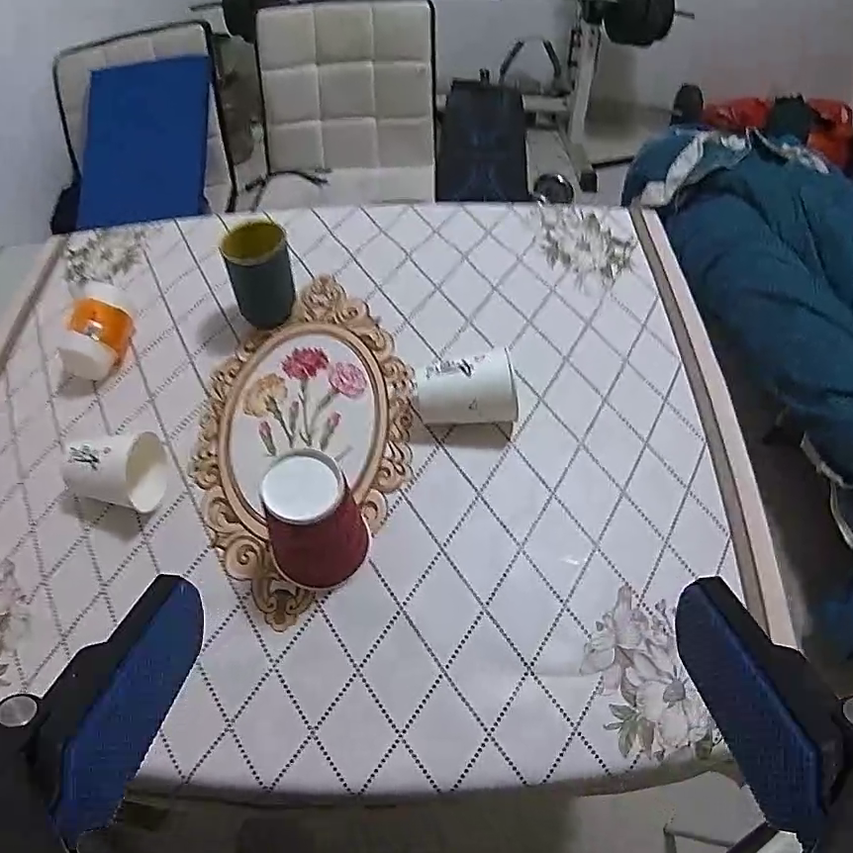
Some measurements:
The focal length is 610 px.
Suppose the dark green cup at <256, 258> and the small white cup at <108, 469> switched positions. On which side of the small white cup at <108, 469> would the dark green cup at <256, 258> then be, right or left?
left
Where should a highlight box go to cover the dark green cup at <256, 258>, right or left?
left
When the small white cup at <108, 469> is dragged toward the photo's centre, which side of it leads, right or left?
right
